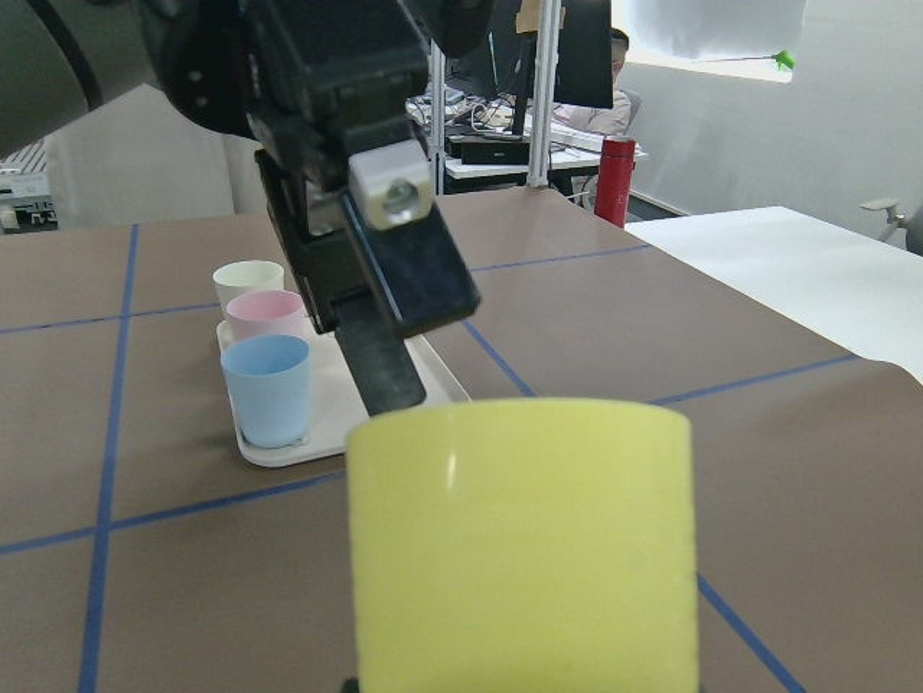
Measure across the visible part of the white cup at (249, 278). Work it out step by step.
Real size ≈ 8.0 cm
Opposite edges: (216, 295), (279, 265)
Apparent size = sqrt((279 - 216)^2 + (295 - 265)^2) = 70 px
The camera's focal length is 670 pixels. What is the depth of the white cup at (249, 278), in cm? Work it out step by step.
Depth = focal length * real size / apparent size = 670 * 8.0 / 70 = 76.6 cm
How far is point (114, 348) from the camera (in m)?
0.770
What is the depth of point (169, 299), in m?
0.889
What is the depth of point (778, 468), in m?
0.592
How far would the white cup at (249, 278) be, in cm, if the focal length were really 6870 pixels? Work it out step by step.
Depth = focal length * real size / apparent size = 6870 * 8.0 / 70 = 785.1 cm
